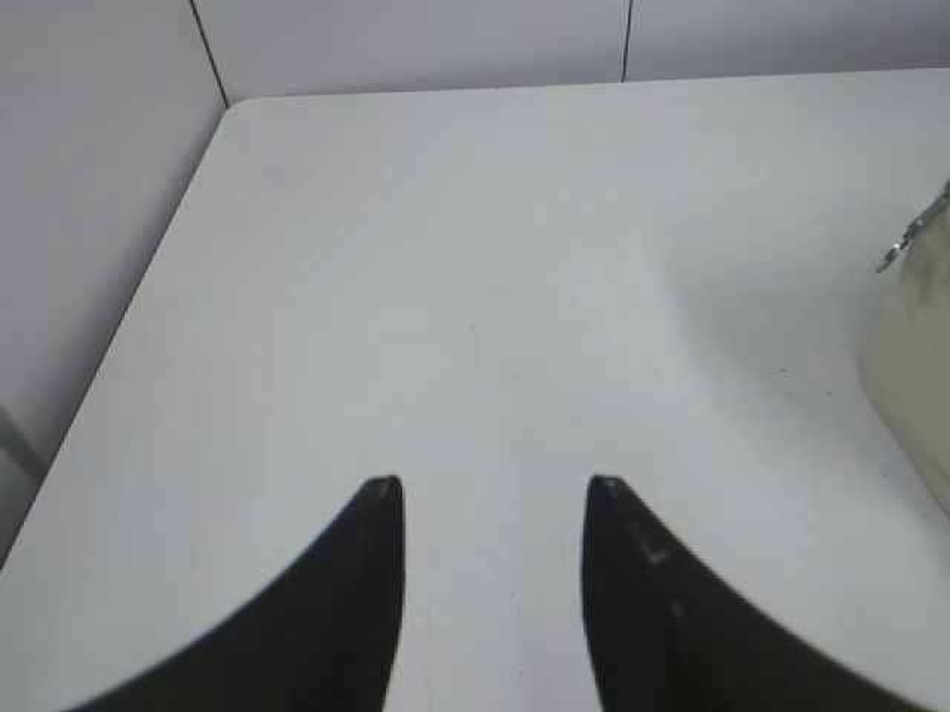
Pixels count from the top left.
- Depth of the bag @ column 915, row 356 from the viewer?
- 36.1 cm
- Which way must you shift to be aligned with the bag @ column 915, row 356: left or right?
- right
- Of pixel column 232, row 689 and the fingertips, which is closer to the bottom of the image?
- pixel column 232, row 689
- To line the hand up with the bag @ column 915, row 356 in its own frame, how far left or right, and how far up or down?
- right: 21.1 cm and down: 6.5 cm
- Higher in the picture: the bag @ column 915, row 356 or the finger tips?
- the bag @ column 915, row 356
